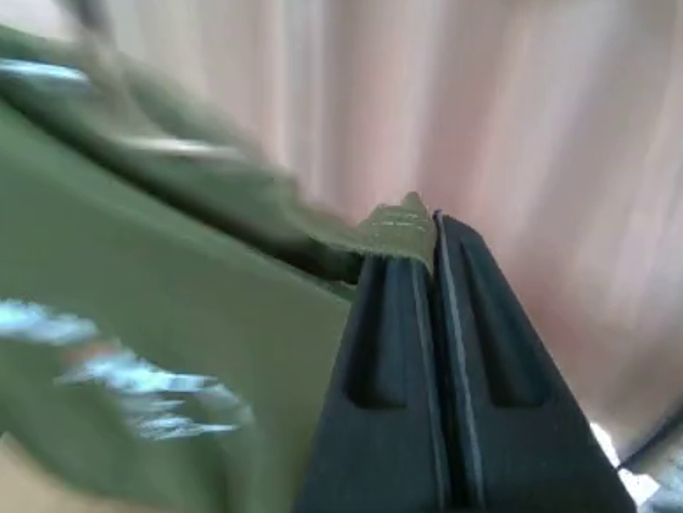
> Which is nearer to the camera, would you say: the point at (629, 324) or the point at (474, 9)?
The point at (474, 9)
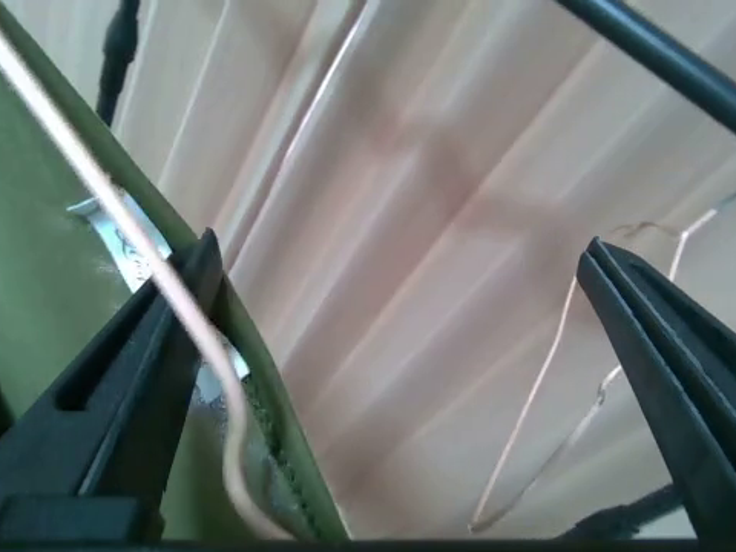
> Which is nearer to the camera, would you say: the point at (370, 526) or the point at (620, 423)?
The point at (620, 423)
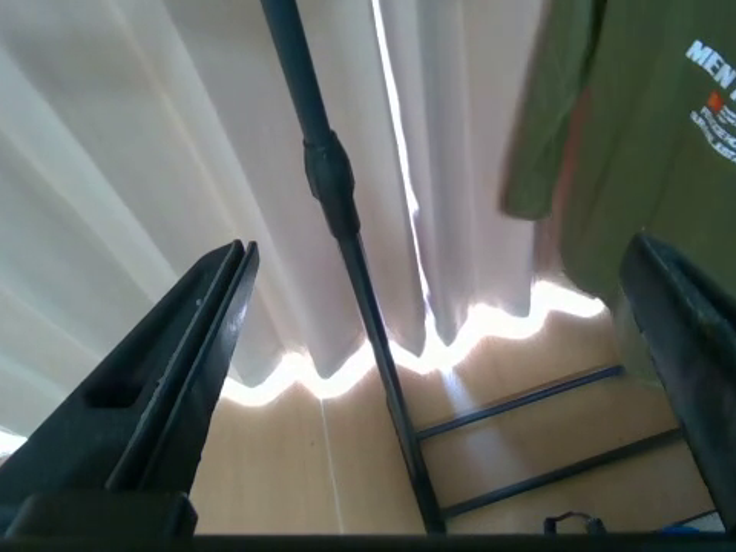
> Which is nearer to the camera, would you say: the point at (427, 506) or the point at (563, 330)?
The point at (427, 506)
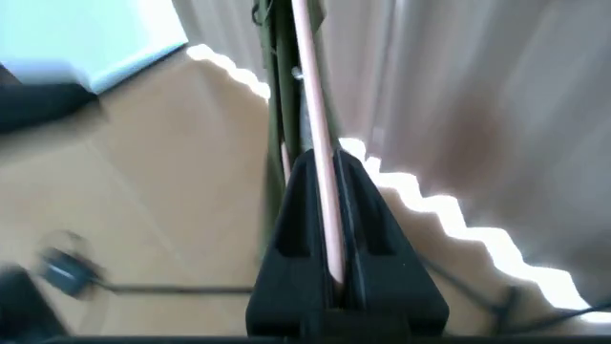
> Which is nearer to the camera, would you say: the point at (197, 25) or the point at (146, 312)?
The point at (146, 312)
